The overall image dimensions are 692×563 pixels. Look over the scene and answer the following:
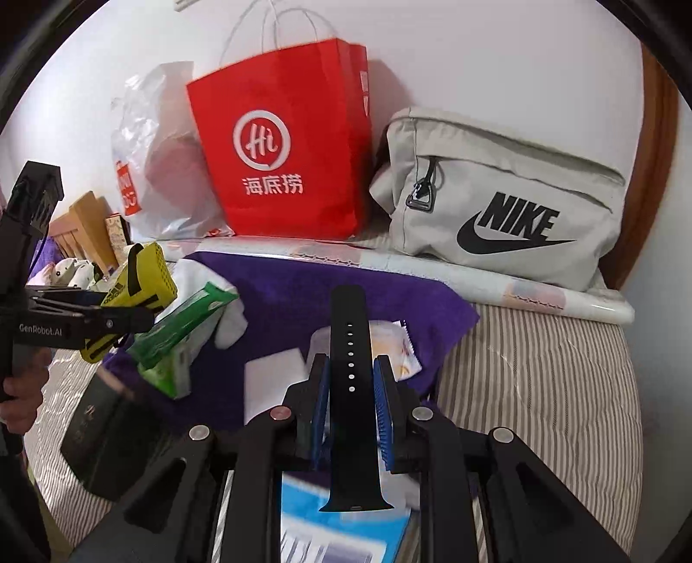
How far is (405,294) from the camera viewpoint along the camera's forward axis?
0.26 meters

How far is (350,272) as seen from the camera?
280 mm

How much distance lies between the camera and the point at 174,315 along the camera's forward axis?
22.5cm

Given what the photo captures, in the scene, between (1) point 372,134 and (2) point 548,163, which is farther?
(1) point 372,134

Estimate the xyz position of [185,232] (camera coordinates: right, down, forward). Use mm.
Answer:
(-277, -104, 374)

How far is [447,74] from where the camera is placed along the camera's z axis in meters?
0.26

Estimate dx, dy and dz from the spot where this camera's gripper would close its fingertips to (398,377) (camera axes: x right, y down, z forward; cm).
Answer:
(3.6, 3.1, 7.8)

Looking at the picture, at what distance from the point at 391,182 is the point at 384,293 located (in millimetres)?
147

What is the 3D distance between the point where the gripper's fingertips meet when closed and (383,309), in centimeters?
13.7

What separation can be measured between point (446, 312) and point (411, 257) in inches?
3.41

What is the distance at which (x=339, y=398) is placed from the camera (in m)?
0.11

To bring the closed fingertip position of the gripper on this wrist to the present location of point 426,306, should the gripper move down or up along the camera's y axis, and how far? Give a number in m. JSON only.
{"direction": "up", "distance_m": 0.025}

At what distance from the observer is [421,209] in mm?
279

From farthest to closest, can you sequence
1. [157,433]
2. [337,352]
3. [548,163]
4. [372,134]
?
[372,134] > [548,163] > [157,433] > [337,352]

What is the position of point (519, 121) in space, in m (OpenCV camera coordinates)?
(0.248, -0.256, 0.272)

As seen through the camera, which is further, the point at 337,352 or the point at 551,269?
the point at 551,269

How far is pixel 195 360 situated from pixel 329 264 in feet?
0.60

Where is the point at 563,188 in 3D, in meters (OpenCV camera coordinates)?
(0.237, -0.119, 0.210)

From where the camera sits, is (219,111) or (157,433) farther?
(219,111)

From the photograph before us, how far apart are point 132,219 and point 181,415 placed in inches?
15.14

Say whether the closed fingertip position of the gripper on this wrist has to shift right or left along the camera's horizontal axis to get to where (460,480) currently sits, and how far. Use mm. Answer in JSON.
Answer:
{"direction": "right", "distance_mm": 26}

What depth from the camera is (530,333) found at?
247 mm

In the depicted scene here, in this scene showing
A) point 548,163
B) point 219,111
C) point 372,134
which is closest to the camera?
point 548,163

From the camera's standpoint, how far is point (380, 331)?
23.6cm

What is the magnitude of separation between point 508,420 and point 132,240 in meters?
0.69

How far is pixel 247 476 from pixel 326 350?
0.625 ft

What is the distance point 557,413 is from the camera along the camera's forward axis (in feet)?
0.59
